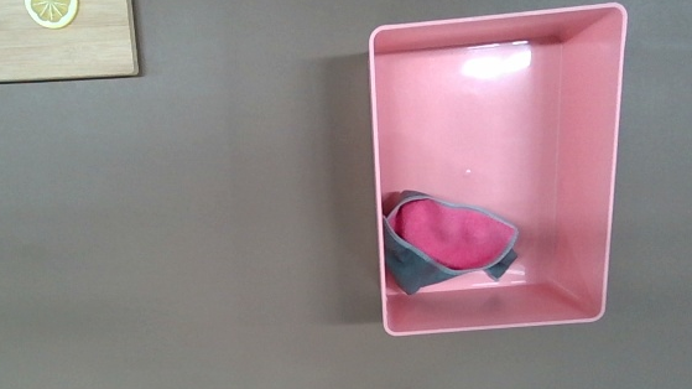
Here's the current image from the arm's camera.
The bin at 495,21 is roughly twenty-five centimetres across.
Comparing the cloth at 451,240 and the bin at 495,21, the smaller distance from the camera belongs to the bin.
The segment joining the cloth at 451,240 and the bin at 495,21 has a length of twenty-four centimetres.
